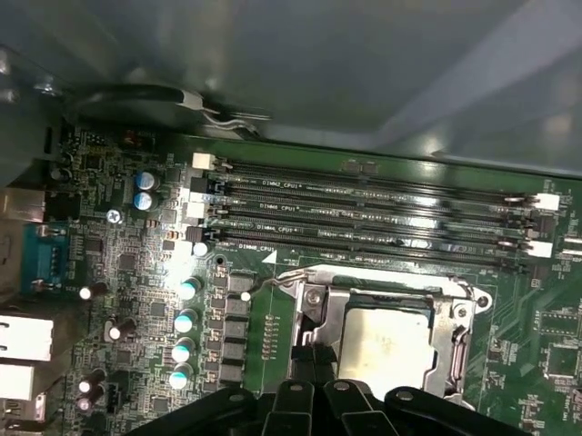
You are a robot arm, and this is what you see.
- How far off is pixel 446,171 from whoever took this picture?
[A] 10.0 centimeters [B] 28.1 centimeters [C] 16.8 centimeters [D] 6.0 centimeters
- C
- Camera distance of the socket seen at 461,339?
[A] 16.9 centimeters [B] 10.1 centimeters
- A
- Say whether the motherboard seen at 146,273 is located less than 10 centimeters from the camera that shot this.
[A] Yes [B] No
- B
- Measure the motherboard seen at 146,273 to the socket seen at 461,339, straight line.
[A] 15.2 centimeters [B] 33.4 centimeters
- A
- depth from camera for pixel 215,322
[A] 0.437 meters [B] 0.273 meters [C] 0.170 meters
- C
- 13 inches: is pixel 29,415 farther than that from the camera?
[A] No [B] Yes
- A
